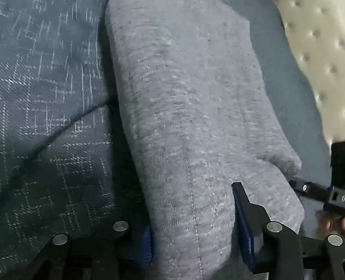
**Question:** How far from point <334, 103> is point <130, 22>, in inches? Just the number.
**Answer:** 34.0

**Question:** Can you tell if point <130, 22> is more than 6 inches away from the camera? Reply YES or NO.
**Answer:** NO.

**Question:** point <279, 65> further than 30 inches from cam
Reply YES or NO.
**Answer:** NO.

**Question:** depth of point <196, 246>
(in inches) Just the number.
**Answer:** 3.3

**Question:** does point <165, 69> exceed 2.4 inches in distance from the camera
Reply YES or NO.
**Answer:** YES.

**Question:** What distance separates point <34, 218> from the camera, in inches? Just the number.
**Answer:** 3.7

